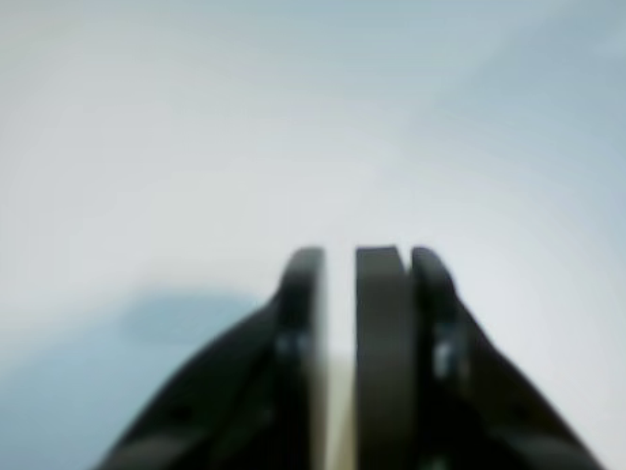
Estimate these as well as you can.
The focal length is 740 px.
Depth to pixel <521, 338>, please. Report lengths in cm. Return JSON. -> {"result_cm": 13.5}
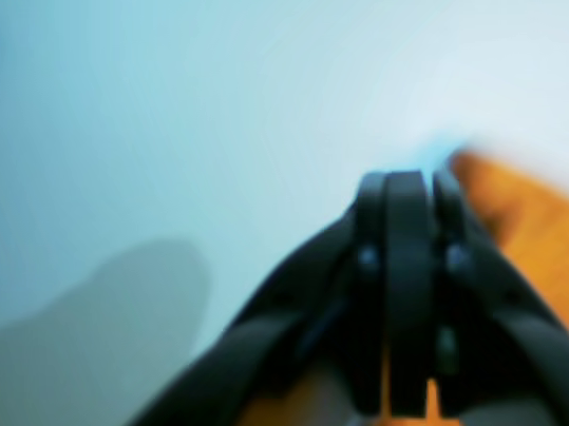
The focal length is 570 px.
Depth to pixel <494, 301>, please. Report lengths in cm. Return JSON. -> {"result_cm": 8.2}
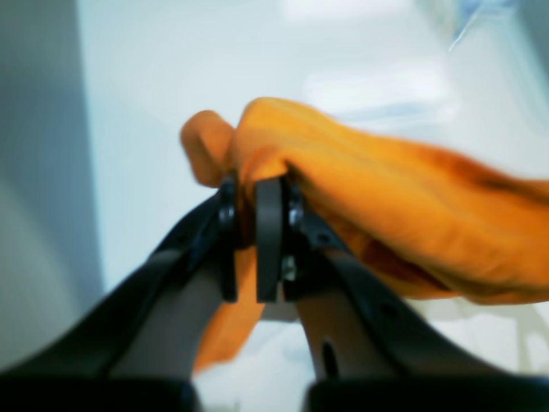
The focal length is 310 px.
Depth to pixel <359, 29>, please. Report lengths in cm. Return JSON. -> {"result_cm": 38.2}
